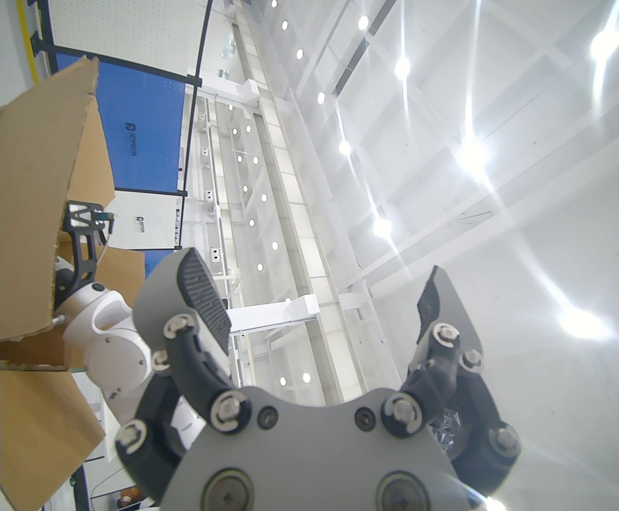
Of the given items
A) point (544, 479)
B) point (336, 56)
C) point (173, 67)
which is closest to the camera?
point (173, 67)

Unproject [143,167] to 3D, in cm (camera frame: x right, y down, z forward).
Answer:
(-179.5, -91.7, 232.4)

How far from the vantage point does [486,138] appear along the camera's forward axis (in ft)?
10.692

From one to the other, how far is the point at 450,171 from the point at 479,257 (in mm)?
1444

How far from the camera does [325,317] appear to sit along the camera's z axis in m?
5.489

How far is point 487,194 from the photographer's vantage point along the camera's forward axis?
332.5 centimetres

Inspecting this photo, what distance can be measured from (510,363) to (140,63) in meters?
5.443

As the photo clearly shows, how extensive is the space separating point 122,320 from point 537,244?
4145 mm

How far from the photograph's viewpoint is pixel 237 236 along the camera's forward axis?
24.088 ft

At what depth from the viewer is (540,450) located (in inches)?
114.27

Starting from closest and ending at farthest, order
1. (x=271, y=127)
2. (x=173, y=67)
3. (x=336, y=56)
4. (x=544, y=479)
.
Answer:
(x=173, y=67)
(x=544, y=479)
(x=336, y=56)
(x=271, y=127)

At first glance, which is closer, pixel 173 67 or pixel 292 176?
pixel 173 67

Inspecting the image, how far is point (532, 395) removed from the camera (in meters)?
3.033

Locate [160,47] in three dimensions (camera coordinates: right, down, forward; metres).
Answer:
(-1.150, -1.535, 1.586)

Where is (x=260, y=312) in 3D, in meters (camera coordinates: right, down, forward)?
(-1.279, 1.353, 5.415)

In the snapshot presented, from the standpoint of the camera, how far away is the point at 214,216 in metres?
7.103

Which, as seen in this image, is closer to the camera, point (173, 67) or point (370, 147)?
point (173, 67)

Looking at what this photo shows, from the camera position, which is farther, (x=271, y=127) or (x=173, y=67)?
(x=271, y=127)

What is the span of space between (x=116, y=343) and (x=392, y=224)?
4.733 m

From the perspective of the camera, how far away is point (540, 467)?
2.877 m

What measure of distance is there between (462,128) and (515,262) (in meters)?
2.172

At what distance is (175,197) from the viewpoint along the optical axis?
9.056 feet

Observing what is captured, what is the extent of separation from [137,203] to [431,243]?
4.434 m
